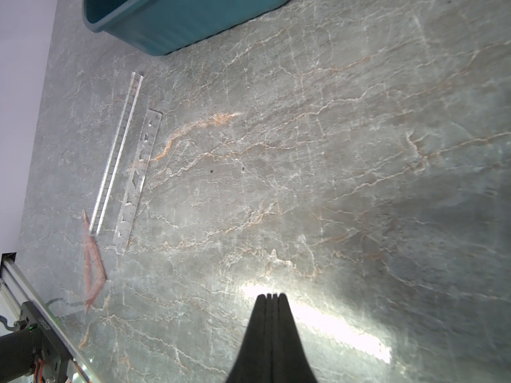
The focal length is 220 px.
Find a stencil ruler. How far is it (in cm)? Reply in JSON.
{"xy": [138, 171], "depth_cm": 25.7}
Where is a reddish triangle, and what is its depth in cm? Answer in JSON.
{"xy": [93, 261], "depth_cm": 29.0}
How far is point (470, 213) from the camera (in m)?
0.108
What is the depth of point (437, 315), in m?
0.111
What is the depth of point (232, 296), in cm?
17.4
